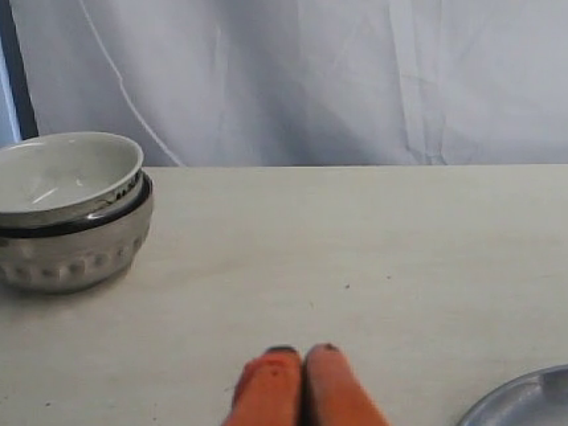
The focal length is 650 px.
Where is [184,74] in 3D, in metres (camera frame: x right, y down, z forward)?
(-0.108, -0.151, 0.714)

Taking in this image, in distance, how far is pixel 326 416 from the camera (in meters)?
0.09

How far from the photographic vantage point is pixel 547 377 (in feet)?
1.23

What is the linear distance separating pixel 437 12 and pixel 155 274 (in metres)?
0.40

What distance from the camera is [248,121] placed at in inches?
28.89

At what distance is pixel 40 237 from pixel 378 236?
0.27 metres

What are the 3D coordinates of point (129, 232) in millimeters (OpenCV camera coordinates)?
(-110, 14, 465)

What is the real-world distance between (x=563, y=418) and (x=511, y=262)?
0.18 metres

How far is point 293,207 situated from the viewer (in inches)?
24.03

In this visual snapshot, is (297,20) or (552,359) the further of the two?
(297,20)

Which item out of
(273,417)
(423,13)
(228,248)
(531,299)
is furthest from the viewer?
(423,13)

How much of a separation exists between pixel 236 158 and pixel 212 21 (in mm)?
154

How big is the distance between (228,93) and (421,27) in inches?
8.54

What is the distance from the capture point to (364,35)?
2.239 ft

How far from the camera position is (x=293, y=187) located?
649 mm

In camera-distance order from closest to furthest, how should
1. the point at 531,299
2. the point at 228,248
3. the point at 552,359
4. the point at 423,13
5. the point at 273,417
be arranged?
the point at 273,417, the point at 552,359, the point at 531,299, the point at 228,248, the point at 423,13

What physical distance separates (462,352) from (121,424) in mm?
217

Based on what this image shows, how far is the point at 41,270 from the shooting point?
0.44m

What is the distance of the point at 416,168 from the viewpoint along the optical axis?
2.259ft

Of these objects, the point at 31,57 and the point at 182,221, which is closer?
the point at 182,221

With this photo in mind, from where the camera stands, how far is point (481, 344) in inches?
16.92

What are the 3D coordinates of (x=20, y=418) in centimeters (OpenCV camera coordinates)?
(-14.9, 11.7, 37.3)

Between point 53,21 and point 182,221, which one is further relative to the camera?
point 53,21
